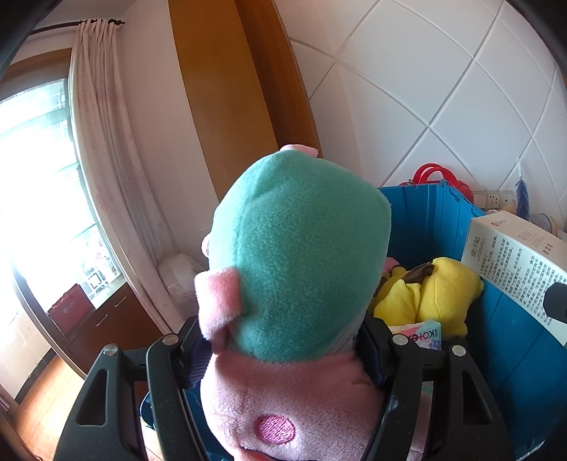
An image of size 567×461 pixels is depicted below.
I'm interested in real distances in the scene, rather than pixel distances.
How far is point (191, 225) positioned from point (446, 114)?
4.445ft

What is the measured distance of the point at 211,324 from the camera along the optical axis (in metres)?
0.075

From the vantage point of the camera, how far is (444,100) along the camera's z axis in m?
0.501

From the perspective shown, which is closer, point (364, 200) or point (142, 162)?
point (364, 200)

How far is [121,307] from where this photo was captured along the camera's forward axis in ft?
3.005

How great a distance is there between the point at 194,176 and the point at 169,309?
73.2 cm

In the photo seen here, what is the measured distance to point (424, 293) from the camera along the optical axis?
24.8 cm

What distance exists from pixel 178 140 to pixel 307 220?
114.5cm

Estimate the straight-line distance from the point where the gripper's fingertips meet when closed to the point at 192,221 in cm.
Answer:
115.8

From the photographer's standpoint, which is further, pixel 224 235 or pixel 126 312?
pixel 126 312

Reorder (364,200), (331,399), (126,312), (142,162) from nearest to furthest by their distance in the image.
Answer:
(331,399) < (364,200) < (126,312) < (142,162)

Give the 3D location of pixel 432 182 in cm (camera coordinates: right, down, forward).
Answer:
(53.1, -20.7, 62.3)

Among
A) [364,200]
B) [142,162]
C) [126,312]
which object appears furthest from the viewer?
[142,162]

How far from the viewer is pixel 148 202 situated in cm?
108.7

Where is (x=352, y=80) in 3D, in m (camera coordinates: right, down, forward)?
(0.247, -0.568, 0.593)

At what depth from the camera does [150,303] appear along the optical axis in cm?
100.2

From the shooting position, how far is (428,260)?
51.5 cm

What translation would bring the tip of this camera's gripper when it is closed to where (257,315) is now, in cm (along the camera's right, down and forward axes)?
(-0.8, -0.9, -5.8)

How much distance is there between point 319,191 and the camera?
80 millimetres

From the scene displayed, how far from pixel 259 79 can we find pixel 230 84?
97 mm

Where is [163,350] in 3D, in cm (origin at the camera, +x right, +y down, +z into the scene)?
(-4.5, 4.1, 6.5)

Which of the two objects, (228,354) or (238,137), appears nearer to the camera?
(228,354)

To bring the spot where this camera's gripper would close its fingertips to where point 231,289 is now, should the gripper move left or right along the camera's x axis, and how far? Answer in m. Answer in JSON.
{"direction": "left", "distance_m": 0.018}

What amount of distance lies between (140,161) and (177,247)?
0.590m

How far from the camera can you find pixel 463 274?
0.779 ft

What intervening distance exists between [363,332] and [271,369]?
0.041m

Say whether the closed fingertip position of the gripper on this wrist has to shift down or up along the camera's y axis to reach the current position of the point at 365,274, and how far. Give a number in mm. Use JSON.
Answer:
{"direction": "up", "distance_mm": 22}
